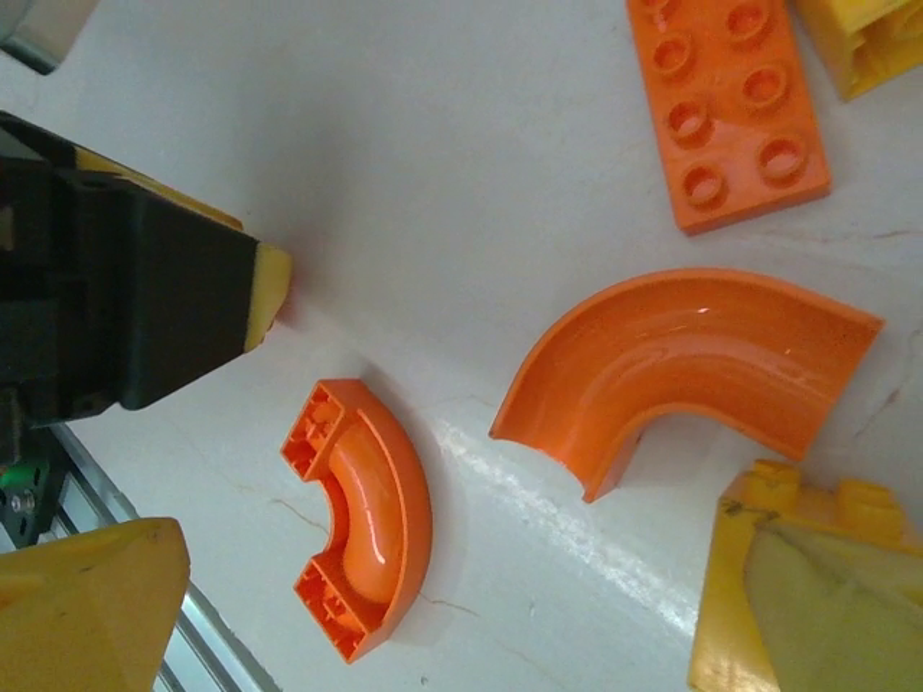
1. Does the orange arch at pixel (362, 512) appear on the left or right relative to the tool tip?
left
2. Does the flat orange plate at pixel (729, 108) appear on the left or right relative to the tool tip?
right
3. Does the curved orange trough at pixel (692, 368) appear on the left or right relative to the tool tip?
right
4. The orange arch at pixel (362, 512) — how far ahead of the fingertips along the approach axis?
0.07 metres
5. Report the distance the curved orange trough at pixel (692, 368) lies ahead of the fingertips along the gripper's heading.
0.04 metres
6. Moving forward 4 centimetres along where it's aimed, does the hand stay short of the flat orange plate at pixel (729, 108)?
yes
